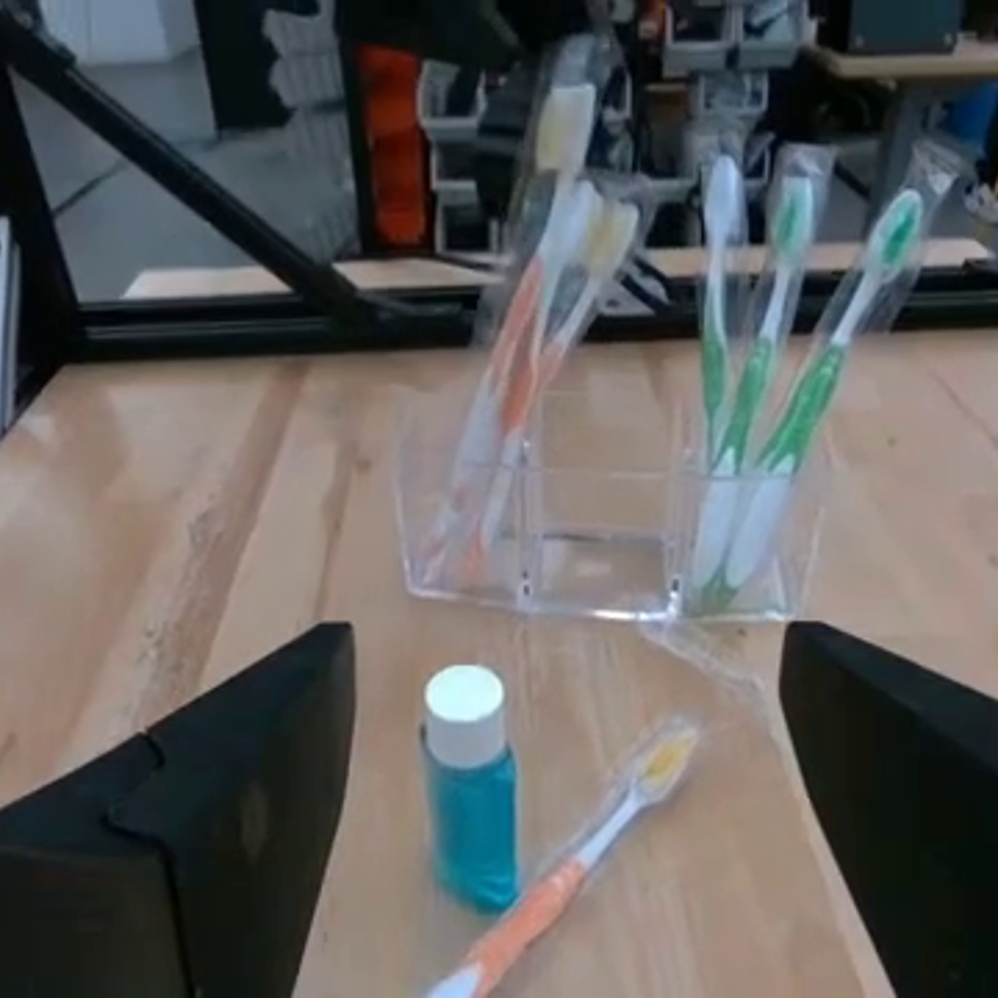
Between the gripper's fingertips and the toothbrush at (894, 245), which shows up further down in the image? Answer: the gripper's fingertips
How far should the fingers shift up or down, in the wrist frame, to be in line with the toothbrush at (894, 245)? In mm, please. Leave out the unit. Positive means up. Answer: 28
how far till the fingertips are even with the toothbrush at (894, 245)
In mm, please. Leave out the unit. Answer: 263
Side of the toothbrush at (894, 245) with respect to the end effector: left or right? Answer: right
